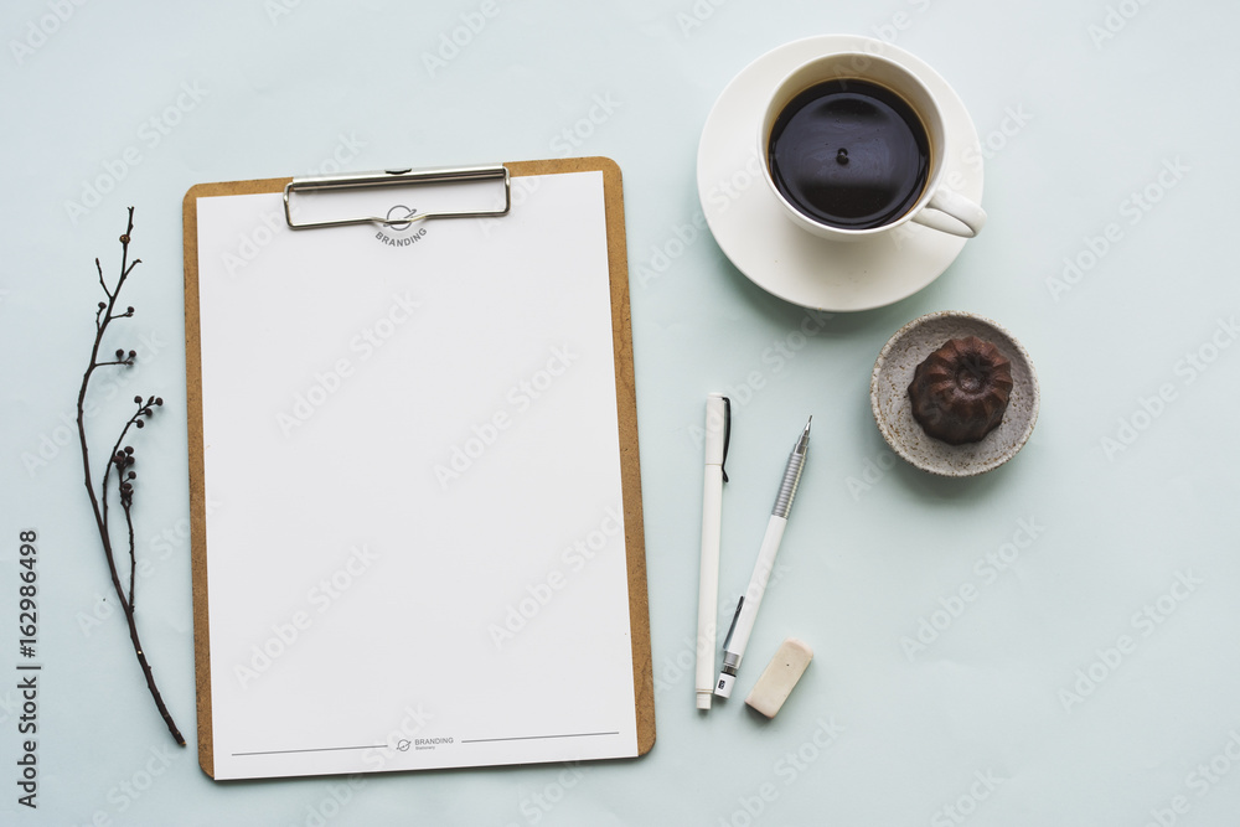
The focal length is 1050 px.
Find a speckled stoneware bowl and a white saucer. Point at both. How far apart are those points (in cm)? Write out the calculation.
Speckled stoneware bowl: pixel (902, 407), depth: about 52.1 cm
White saucer: pixel (786, 241), depth: about 51.8 cm
Offset across the image: about 10.0 cm
Depth offset = 52.1 - 51.8 = 0.3 cm
Straight-line distance = sqrt(offset across the image^2 + depth offset^2) = sqrt(10.0^2 + 0.3^2) = 10.0 cm
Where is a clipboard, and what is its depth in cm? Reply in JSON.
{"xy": [288, 624], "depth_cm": 53.0}
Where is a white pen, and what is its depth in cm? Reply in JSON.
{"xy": [711, 539], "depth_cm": 52.6}
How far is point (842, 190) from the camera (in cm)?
48.9
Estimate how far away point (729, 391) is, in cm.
54.0
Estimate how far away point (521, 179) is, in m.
0.542
